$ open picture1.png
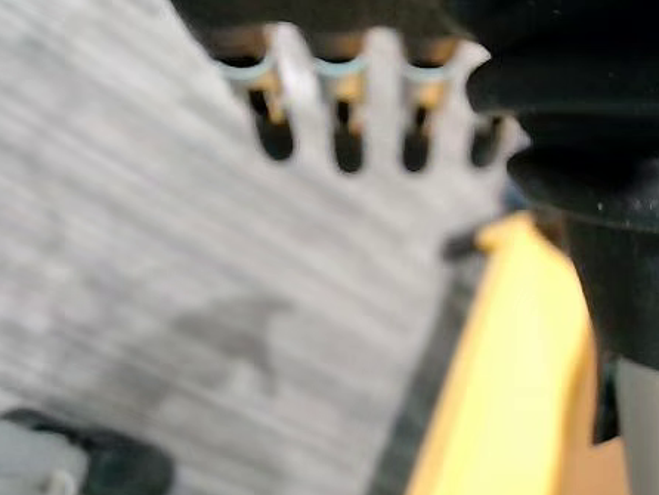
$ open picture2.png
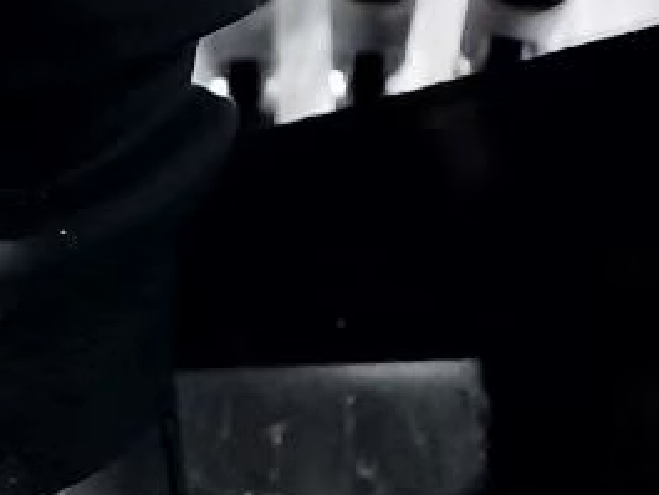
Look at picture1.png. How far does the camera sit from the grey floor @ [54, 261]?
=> 516 millimeters.
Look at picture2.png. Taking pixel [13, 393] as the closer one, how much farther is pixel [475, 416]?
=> 39 millimeters.
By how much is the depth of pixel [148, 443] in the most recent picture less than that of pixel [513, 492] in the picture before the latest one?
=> 395 millimeters.
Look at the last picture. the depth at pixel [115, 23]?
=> 47 millimeters.
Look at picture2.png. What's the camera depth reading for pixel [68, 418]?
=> 58 millimeters.
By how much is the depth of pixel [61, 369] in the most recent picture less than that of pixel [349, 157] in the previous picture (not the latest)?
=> 127 millimeters.
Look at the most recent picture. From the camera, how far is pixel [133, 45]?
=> 49 millimeters.
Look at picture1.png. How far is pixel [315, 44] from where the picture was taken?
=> 103 millimeters.
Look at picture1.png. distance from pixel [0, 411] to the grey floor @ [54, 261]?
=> 157 millimeters.
